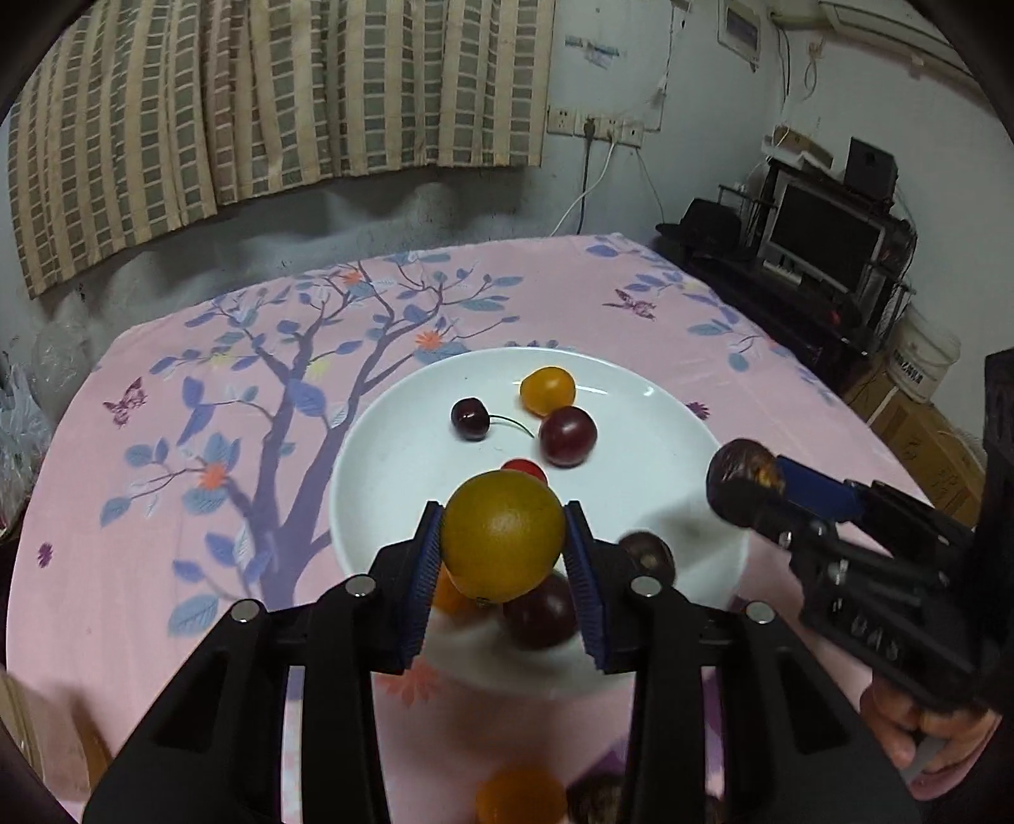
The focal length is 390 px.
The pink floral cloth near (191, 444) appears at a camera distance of 249mm.
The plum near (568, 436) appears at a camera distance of 245mm.
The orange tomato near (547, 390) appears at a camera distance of 280mm.
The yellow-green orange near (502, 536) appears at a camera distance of 99mm.
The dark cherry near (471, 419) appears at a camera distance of 265mm.
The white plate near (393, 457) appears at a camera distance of 253mm.
